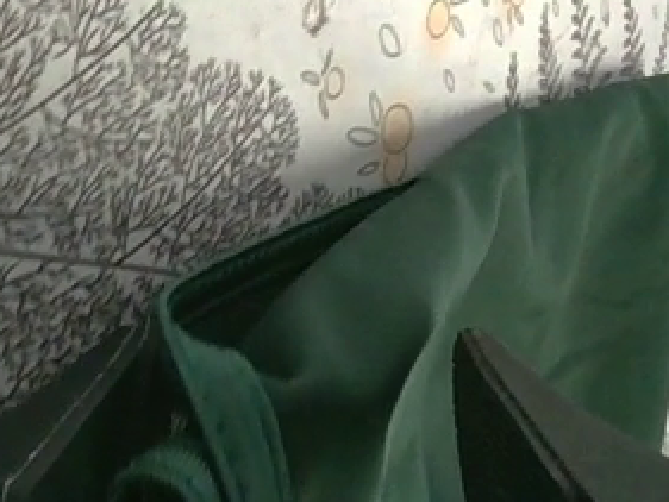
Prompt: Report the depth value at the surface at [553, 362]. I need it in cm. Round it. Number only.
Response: 27

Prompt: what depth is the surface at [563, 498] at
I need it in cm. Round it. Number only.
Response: 8

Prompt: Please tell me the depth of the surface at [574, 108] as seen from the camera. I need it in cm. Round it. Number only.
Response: 24

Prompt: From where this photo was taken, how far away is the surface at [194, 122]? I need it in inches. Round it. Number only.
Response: 6

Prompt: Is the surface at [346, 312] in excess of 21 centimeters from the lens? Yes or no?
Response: No.

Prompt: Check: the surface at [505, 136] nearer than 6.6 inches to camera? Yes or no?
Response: No.

